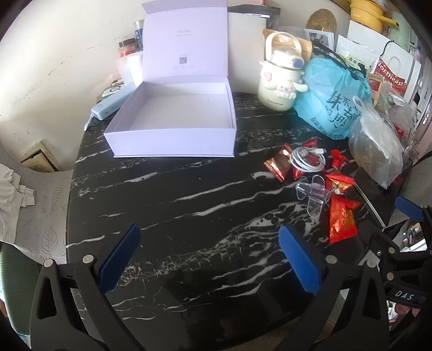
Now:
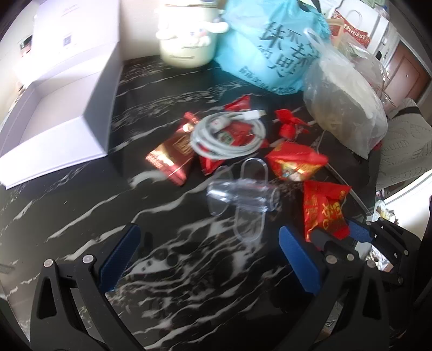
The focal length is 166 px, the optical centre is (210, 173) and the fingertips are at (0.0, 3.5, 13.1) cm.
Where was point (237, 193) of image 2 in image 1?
[311, 190]
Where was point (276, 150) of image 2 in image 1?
[329, 173]
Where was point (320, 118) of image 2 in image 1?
[357, 158]
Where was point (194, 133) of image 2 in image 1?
[292, 155]
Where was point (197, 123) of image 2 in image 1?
[292, 150]
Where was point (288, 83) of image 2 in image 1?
[340, 131]
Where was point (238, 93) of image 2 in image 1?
[309, 135]
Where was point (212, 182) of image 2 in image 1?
[298, 183]
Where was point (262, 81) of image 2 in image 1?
[323, 129]
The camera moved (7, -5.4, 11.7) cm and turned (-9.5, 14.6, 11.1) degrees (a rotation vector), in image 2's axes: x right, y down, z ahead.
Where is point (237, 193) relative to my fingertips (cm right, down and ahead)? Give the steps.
Same point in image 1: (311, 190)
Lens distortion: significant, but it mostly cancels in the depth
With the camera's turn undone = (311, 190) rotated by (9.5, -14.6, -11.1) degrees = (259, 148)
Shift in y = 148 - 193 = -45 px
Pixels from centre = 148 - 173 = -25 px
Depth = (focal length * move down - pixels from centre * move ahead) / shift = (166 * (-5.4) - (-25) * 11.7) / (-45) = (-896.4 - (-292.5)) / (-45) = -603.9 / (-45) = 13.4 cm
Right of the camera = (x - centre x) * depth / focal length = (237 - 210) * 13.4 / 166 = 2.2 cm
Down from the camera = (y - centre y) * depth / focal length = (193 - 173) * 13.4 / 166 = 1.6 cm
From the fingertips = (right, down, depth) - fingertips = (2.2, 1.6, 13.4) - (0.0, 3.5, 13.1) = (2.2, -1.9, 0.3) cm
Would the fingertips close on that exact spot? maybe
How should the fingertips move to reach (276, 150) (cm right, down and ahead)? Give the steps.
Same point in image 1: (329, 173)
Lens distortion: too large to triangulate
Depth: about 13.9 cm
Right of the camera: about 5.9 cm
Down from the camera: about -2.1 cm
From the fingertips = (right, down, depth) - fingertips = (5.9, -2.1, 13.9) - (0.0, 3.5, 13.1) = (5.9, -5.6, 0.8) cm
Would the fingertips close on that exact spot? no
